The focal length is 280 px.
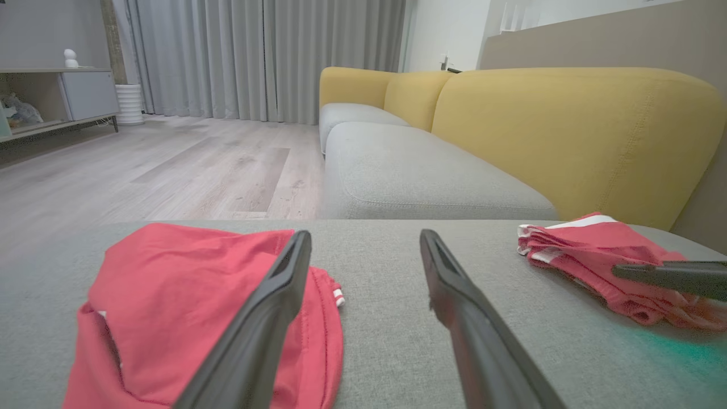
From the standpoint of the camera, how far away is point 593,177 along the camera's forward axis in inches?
26.03

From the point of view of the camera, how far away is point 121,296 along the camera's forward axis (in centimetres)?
16.6

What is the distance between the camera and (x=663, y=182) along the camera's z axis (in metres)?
0.62

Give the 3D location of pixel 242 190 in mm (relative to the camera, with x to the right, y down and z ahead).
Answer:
(-617, -138, 1408)

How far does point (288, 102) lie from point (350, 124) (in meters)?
2.26

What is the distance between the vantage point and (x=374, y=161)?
30.59 inches

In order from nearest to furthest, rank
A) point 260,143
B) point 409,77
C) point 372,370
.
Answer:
point 372,370
point 409,77
point 260,143

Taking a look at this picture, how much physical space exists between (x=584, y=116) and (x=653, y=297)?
2.100 ft

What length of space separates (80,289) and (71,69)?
2439 millimetres

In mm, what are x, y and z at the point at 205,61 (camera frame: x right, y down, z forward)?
(-1735, -1709, 2978)

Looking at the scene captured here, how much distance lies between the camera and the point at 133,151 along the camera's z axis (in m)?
1.79

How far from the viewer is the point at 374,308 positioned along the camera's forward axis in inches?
9.48

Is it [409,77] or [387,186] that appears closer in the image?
[387,186]

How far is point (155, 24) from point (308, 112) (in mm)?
1767

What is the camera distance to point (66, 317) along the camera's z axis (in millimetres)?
213

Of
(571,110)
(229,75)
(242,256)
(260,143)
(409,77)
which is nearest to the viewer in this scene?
(242,256)

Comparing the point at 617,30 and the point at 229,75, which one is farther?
the point at 229,75

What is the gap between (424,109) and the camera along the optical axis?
165.9cm

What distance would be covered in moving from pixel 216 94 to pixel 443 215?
135.02 inches

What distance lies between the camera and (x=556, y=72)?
83.4 cm

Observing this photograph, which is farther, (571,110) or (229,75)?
(229,75)

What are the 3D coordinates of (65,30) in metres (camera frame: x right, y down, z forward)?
(-2.333, -1.461, 1.994)

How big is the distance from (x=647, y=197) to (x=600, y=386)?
69.8cm
